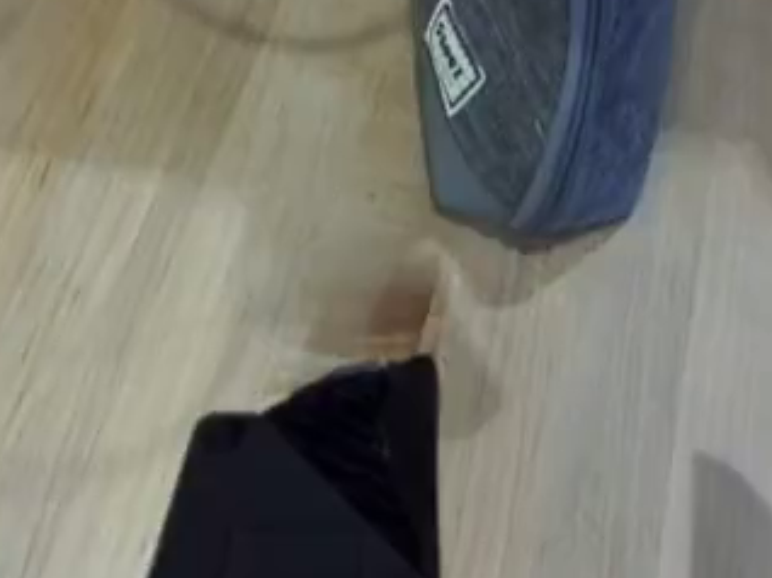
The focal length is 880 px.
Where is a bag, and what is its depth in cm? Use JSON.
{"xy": [535, 61], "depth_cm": 26.9}
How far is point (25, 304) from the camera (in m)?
0.296
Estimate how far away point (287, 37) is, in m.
0.351
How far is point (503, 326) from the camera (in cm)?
30.9
